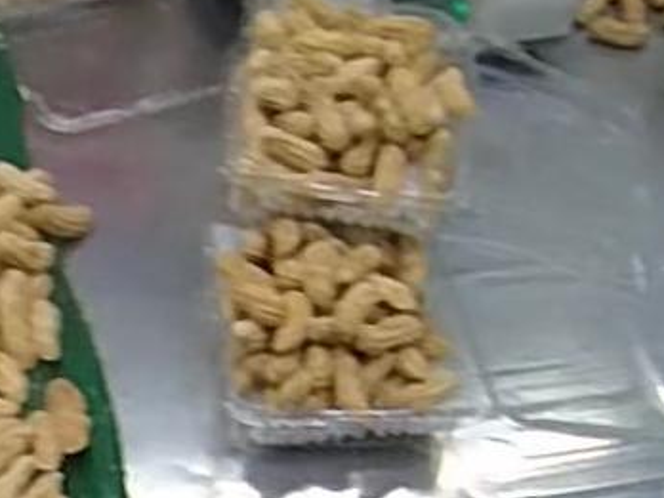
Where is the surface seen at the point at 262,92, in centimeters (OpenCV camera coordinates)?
(-3.9, -8.5, 65.4)

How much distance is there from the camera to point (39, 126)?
772 mm

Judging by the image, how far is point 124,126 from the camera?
805mm

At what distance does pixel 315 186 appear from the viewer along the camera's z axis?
624 millimetres

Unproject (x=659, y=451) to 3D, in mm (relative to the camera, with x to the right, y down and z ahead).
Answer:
(172, 108, 652)

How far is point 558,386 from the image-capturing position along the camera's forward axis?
2.251ft

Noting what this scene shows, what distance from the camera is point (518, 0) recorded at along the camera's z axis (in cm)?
90.4

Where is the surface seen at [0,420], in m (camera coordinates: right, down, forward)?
(-0.163, 0.085, 0.567)

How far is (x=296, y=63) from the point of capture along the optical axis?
67.0 cm

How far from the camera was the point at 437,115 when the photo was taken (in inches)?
25.71

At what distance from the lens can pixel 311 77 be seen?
65.8cm

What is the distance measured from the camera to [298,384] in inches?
22.62

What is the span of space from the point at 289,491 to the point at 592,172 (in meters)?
0.31
